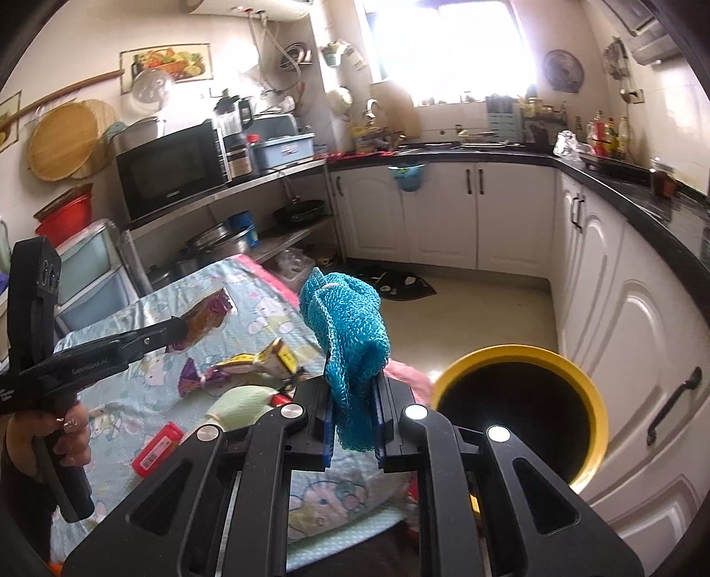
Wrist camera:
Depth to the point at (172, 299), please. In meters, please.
I'd estimate 0.63 m.

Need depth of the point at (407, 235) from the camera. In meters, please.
It's about 1.51 m away.

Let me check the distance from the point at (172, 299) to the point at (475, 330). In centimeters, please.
They're about 119 cm apart.

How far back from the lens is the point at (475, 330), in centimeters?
Depth: 115 cm.

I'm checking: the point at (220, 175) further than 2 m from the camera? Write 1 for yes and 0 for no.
0

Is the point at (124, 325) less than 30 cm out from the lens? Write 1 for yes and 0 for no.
0

